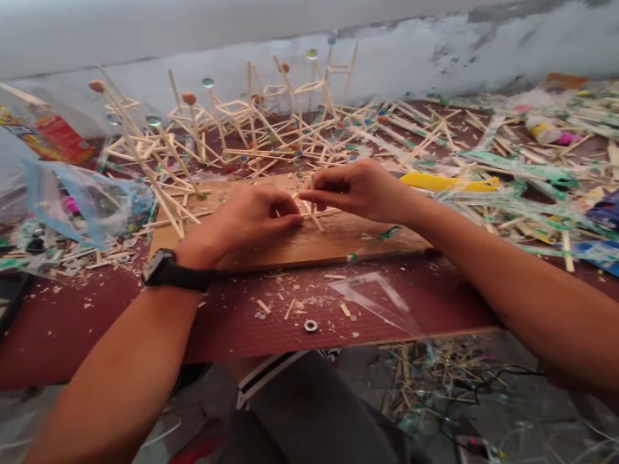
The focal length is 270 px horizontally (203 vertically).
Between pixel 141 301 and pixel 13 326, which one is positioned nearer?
pixel 141 301

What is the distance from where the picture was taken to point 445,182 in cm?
37.9

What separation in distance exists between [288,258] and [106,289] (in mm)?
225

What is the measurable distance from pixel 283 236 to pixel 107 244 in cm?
24.6

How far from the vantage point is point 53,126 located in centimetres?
42.5

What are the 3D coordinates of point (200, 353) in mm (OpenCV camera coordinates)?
(-107, 158, 261)

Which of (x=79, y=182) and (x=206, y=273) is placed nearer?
(x=206, y=273)

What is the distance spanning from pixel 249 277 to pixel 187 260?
10.0 cm

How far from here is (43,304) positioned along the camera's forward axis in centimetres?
29.7

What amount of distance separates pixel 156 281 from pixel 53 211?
267 mm

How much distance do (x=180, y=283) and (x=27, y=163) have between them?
1.010ft

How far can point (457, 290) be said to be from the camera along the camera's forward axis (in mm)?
308

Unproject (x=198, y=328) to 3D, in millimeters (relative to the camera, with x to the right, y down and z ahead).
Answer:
(-117, 134, 278)

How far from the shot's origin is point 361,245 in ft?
1.06

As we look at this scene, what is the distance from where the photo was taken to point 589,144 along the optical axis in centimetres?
50.6

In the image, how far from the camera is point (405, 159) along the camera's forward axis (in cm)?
46.0

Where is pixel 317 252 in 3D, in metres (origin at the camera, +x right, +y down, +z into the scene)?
(0.008, 0.031, 0.317)

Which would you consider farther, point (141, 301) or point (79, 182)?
point (79, 182)

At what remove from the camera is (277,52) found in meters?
0.52

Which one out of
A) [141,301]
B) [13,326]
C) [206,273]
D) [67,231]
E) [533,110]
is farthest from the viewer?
[533,110]

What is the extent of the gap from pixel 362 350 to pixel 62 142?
3.836 feet

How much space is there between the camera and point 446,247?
0.28m

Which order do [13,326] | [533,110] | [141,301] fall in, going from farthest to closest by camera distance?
1. [533,110]
2. [13,326]
3. [141,301]
